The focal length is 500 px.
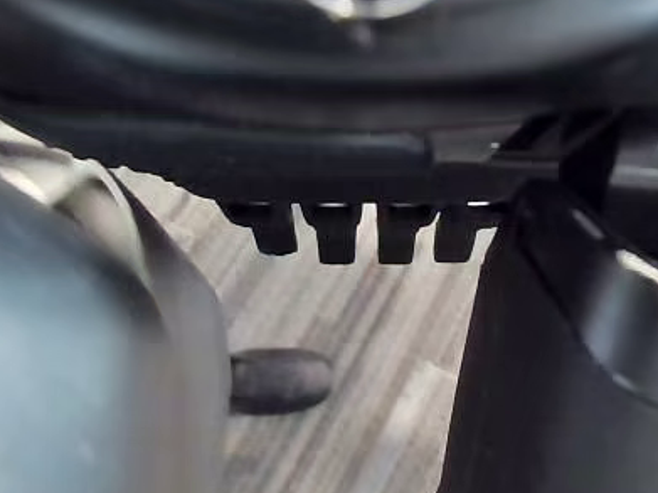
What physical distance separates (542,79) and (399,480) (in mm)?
552

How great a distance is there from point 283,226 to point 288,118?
0.07m

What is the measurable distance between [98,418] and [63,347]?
0.02 meters

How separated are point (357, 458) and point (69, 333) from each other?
1.531 ft

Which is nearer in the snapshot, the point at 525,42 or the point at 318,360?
the point at 525,42

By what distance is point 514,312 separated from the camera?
0.06 meters

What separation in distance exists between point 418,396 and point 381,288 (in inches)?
5.15

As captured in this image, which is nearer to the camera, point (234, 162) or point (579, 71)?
point (579, 71)

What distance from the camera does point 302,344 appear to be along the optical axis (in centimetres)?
57.1

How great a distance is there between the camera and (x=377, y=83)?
0.05 metres

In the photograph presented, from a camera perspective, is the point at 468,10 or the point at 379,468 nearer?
the point at 468,10

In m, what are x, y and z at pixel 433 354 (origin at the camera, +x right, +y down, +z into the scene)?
(0.120, 0.125, 0.564)

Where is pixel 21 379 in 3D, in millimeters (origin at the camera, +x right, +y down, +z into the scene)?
(-66, 29, 111)

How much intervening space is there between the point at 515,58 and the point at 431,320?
21.52 inches

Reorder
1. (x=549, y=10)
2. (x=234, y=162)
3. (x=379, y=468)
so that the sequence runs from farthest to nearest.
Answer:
1. (x=379, y=468)
2. (x=234, y=162)
3. (x=549, y=10)

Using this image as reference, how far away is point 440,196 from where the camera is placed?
0.08 m

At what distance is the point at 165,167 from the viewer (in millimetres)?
76

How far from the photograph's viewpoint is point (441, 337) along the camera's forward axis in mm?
569

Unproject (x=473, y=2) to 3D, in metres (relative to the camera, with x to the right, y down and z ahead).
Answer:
(0.013, -0.022, 0.046)

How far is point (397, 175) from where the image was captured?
0.07m

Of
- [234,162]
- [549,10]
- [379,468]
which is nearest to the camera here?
[549,10]

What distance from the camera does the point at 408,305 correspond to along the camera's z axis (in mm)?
580

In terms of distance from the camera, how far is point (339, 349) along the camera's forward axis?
0.57m
